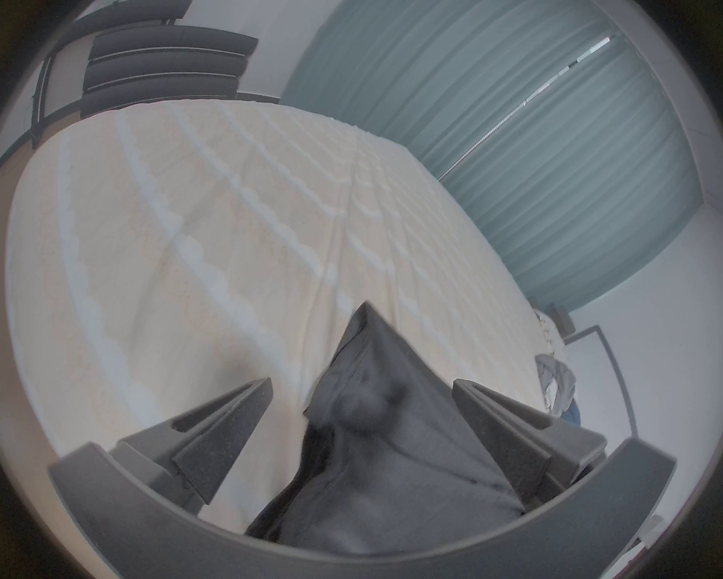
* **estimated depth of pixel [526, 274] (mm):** 1267
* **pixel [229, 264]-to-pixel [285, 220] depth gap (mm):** 53
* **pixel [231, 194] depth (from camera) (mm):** 148
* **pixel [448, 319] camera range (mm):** 266
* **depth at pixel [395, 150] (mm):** 739
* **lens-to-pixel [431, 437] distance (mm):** 136
